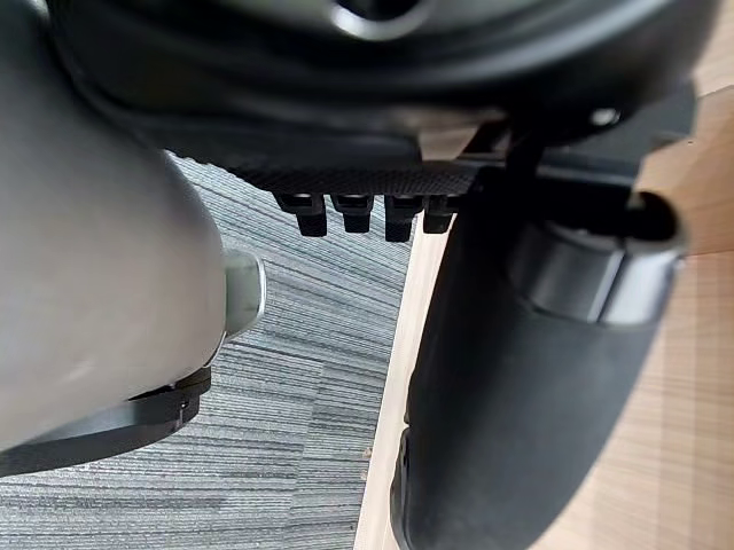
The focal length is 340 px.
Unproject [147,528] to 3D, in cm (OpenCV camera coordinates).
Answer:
(-26.6, 26.7, 38.6)

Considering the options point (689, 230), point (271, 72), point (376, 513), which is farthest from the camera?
point (376, 513)

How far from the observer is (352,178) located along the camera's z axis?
0.070 m

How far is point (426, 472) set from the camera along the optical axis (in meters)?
0.061

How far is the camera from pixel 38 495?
336 millimetres

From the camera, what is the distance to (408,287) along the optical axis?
0.609 m

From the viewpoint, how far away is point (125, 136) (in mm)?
65

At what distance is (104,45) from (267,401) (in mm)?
480

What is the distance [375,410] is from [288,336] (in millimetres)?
196

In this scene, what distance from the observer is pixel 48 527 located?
1.109 feet

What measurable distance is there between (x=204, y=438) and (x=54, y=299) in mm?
443

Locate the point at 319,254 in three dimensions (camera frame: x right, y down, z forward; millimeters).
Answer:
(-96, -59, 523)

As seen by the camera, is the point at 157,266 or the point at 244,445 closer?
the point at 157,266

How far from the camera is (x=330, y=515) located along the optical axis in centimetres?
51.0

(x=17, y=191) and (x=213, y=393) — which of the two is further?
(x=213, y=393)

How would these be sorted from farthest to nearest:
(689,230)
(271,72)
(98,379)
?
(689,230)
(98,379)
(271,72)

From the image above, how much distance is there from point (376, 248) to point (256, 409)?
1.010ft

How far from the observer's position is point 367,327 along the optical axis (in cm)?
56.7

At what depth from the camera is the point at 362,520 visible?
53.0 cm

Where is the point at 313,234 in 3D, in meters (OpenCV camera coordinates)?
(-0.032, -0.027, 0.157)

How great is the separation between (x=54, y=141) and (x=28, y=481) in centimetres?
46.5

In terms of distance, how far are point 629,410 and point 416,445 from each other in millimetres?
432

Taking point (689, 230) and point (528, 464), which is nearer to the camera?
point (528, 464)
